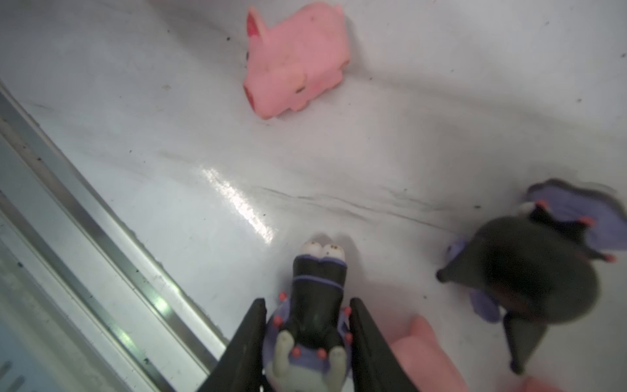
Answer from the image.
Query: Okay, the spot at (45, 78) versus the spot at (353, 368): which one's closer to the camera?
Result: the spot at (353, 368)
Query: Tell me the distance between the camera and the spot at (180, 221).
Result: approximately 4.4 inches
Query: Is it the spot at (59, 16) or the spot at (291, 34) that's closer to the camera?
Result: the spot at (291, 34)
Query: How far is the spot at (241, 297) from me, looking through this camera?
Result: approximately 4.4 inches
